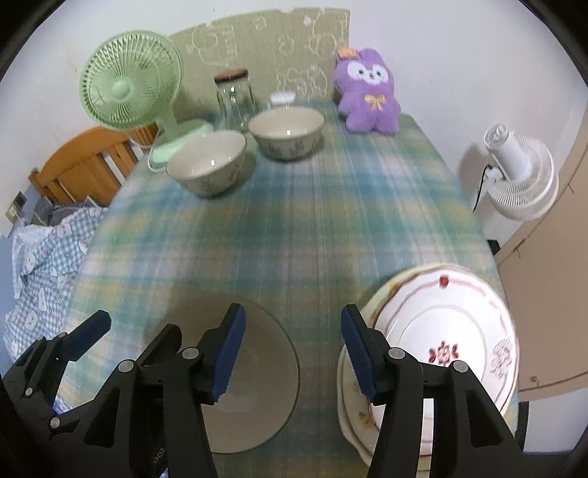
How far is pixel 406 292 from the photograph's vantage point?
0.579ft

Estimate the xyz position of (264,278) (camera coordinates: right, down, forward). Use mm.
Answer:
(-32, 30, 254)

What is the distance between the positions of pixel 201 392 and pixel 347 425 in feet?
0.460

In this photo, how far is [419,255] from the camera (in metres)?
0.252

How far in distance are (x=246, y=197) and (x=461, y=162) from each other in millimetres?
735

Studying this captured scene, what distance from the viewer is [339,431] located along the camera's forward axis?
161 millimetres

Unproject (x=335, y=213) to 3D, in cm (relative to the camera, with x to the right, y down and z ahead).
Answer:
(5.8, -5.1, 29.6)

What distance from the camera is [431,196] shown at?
0.303 metres

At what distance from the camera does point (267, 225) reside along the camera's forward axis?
0.965ft

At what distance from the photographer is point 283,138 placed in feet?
0.955

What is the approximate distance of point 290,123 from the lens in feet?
1.176

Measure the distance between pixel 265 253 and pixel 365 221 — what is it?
0.444ft

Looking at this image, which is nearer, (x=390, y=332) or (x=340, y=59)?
(x=390, y=332)

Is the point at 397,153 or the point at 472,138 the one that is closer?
the point at 397,153

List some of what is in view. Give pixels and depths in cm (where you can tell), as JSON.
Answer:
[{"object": "purple plush toy", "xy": [368, 97], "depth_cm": 35.4}, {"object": "glass jar", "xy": [235, 97]}, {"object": "green fan", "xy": [129, 92], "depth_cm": 23.2}, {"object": "grey bowl", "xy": [257, 390]}, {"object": "white fan", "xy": [522, 173]}]

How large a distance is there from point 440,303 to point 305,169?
10.90 inches

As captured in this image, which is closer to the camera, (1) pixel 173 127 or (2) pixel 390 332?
(2) pixel 390 332

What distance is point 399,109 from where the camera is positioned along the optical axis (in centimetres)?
37.6
